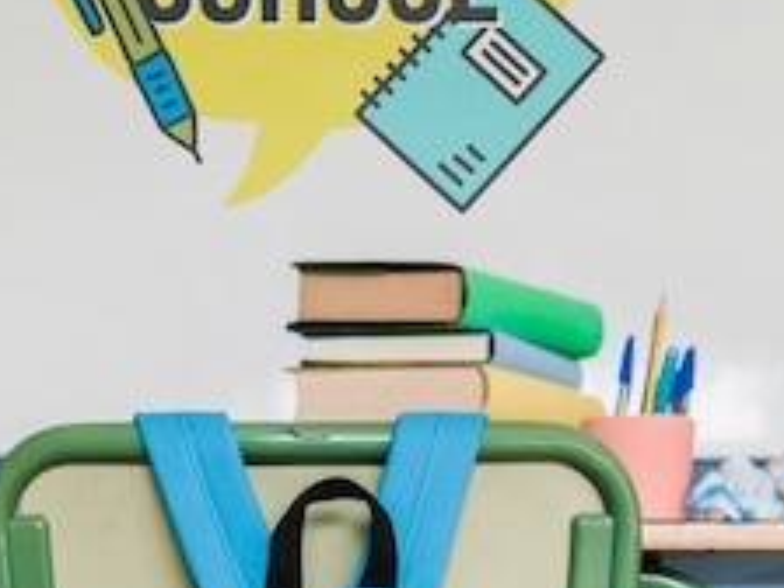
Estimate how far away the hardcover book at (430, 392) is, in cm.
192.0
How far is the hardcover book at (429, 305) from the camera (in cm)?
191.4
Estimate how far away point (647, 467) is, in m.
1.968
